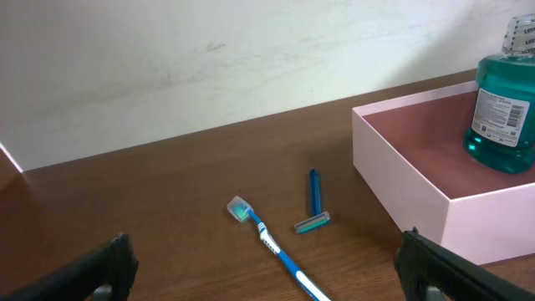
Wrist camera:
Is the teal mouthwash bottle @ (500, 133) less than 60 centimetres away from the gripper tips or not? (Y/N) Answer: Y
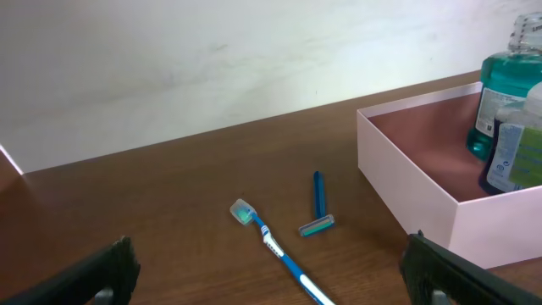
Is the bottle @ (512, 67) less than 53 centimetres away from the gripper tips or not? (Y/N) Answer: Y
